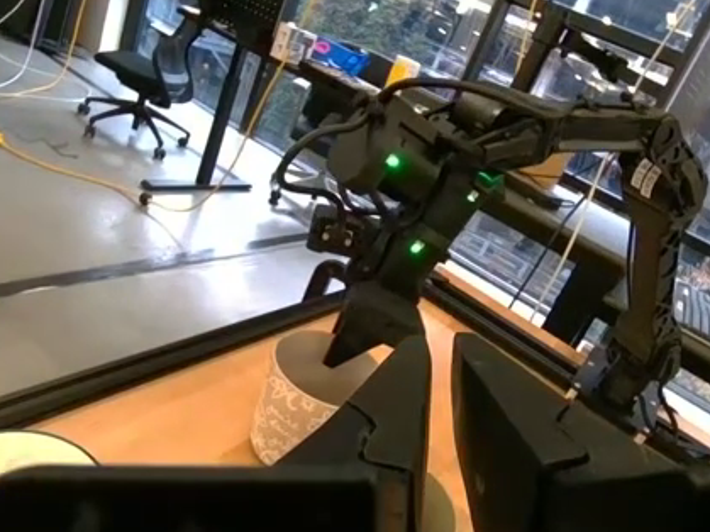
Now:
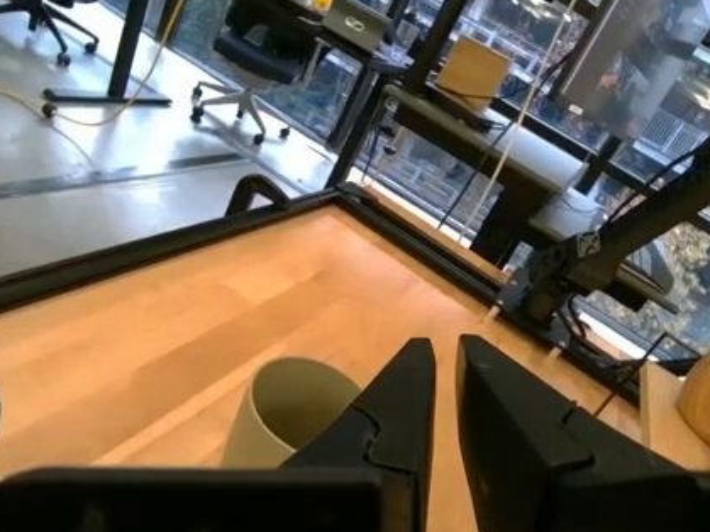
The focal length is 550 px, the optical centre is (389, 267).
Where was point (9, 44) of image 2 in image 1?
[115, 143]
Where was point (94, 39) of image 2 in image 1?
[186, 134]
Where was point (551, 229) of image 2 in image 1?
[626, 306]
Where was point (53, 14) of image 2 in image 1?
[153, 114]
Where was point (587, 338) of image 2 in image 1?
[675, 424]
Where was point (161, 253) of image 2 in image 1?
[244, 338]
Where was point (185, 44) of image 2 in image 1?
[265, 133]
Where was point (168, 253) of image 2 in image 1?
[250, 338]
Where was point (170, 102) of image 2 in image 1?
[250, 187]
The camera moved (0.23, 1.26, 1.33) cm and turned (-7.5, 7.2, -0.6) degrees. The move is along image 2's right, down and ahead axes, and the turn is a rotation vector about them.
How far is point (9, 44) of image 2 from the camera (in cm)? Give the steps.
In image 1: (115, 143)
Lens distortion: small
Corrected for the turn = (115, 143) rotated by (7.5, -7.2, 0.6) degrees = (10, 48)
Shift in y = 48 − 44 = 4 px, too small to triangulate
Depth ≈ 284.3 cm
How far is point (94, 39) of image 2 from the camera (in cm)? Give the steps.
In image 1: (186, 134)
Lens distortion: small
Corrected for the turn = (186, 134) rotated by (7.5, -7.2, 0.6) degrees = (94, 42)
Shift in y = 42 − 39 = 3 px, too small to triangulate
Depth ≈ 304.3 cm
